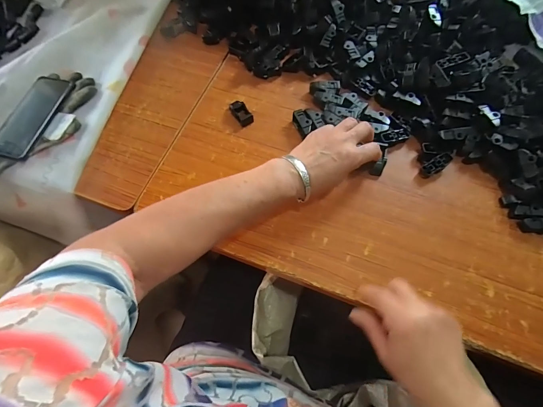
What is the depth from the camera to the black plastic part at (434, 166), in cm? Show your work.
Edge pixels: (419, 175), (453, 154)
Physical size across the line of sight ≈ 5.9 cm
Size in pixels = √((453 − 419)² + (175 − 154)²) = 40 px
Focal length ≈ 300 px
Distance from the camera = focal length × physical size / size in pixels = 300 × 5.9 / 40 = 44.2 cm
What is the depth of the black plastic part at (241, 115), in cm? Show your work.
Edge pixels: (233, 101), (249, 124)
Physical size across the line of sight ≈ 4.7 cm
Size in pixels = √((249 − 233)² + (124 − 101)²) = 28 px
Distance from the camera = focal length × physical size / size in pixels = 300 × 4.7 / 28 = 50.4 cm
